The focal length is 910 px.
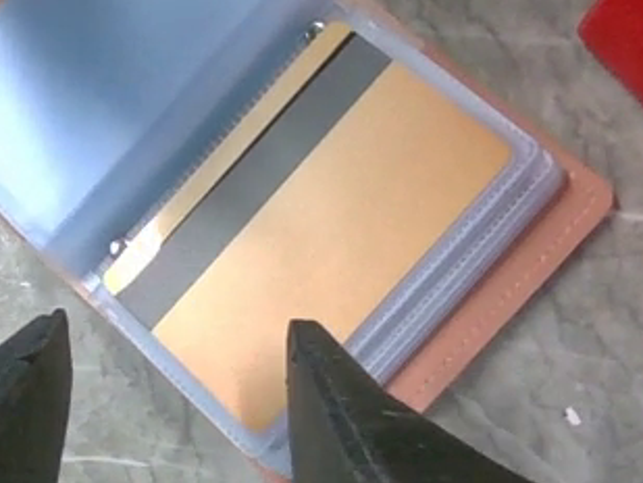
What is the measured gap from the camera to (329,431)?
9.6 cm

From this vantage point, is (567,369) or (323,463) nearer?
(323,463)

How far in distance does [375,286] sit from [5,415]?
11.7 cm

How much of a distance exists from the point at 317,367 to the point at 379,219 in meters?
0.092

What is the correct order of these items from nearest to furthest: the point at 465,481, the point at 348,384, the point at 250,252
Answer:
the point at 465,481, the point at 348,384, the point at 250,252

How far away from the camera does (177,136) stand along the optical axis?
217 mm

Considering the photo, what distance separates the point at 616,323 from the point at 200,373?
0.098 meters

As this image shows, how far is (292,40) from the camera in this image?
22.0cm

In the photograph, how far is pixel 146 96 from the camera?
0.216m

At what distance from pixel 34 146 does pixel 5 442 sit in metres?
0.132

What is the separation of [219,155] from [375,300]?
0.051 m

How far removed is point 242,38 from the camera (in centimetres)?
21.8

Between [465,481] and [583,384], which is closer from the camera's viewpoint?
[465,481]

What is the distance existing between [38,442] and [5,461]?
0.058 feet

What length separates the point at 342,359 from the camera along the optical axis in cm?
12.3

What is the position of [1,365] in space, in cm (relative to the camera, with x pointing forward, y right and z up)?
(11.4, -4.2, -1.6)

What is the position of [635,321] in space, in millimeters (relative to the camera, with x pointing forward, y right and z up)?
(222, 72, -19)

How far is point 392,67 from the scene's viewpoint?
21.4 centimetres

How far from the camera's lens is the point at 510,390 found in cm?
22.1

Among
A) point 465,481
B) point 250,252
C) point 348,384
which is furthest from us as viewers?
point 250,252

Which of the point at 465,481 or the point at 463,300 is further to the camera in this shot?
the point at 463,300

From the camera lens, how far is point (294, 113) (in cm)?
21.4

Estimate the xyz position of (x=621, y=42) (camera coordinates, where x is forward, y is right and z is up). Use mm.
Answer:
(210, 66, 44)
